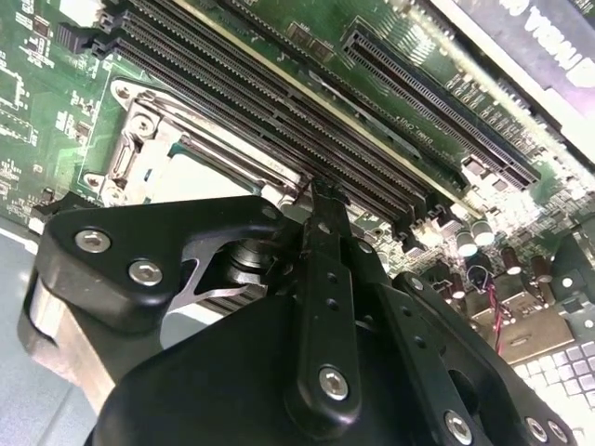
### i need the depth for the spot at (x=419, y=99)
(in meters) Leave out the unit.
0.121

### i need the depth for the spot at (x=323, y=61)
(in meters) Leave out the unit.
0.127

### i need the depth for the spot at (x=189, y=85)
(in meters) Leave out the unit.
0.136

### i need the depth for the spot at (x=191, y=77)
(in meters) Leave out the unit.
0.134

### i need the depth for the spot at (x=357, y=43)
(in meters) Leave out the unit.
0.114

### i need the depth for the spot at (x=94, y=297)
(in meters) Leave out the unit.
0.066

